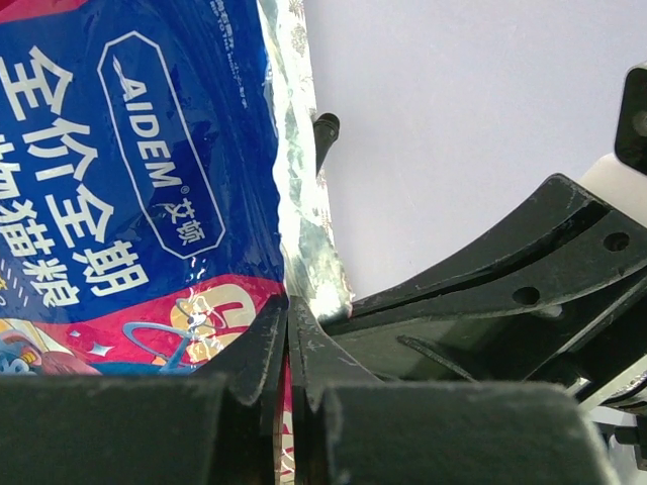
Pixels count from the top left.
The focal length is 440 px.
(1) Could you estimate how far point <259, 356> is from the camera (inches)?
Solution: Roughly 3.4 inches.
(2) Would point <562, 283> be farther from the viewpoint than point <48, 340>? Answer yes or no.
Solution: No.
(3) Point <87, 222> or point <303, 64>, farther from camera?
Solution: Point <303, 64> is deeper.
(4) Range to point <450, 360> (inches)?
Solution: About 6.7 inches.
